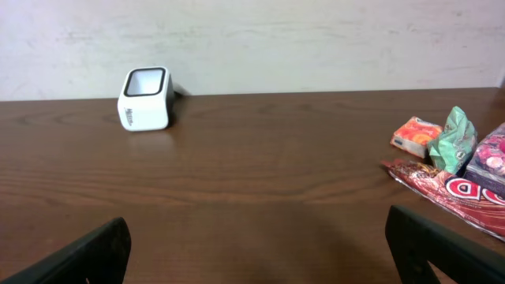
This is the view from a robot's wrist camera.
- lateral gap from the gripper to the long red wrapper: right: 23.7 centimeters
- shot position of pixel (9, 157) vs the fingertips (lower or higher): higher
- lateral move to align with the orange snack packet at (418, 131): right: 25.7 centimeters
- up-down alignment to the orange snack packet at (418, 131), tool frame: down: 7.8 centimeters
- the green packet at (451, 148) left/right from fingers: right: 26.1 centimeters
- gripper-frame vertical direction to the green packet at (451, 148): down
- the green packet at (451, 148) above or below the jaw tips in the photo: above
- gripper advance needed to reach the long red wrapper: 17.7 centimeters
